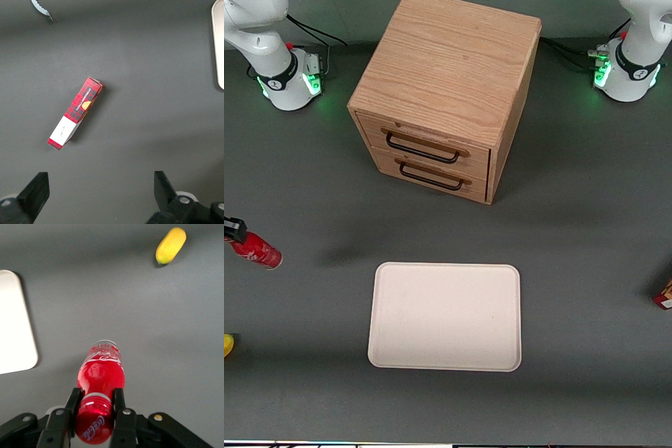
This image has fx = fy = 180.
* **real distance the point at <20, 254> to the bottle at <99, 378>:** 45 centimeters
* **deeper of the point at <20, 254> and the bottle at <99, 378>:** the point at <20, 254>
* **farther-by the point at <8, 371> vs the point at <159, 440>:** 40 centimeters
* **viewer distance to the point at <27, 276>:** 46 centimeters
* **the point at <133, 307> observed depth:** 47 centimeters
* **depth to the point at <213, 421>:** 51 centimeters
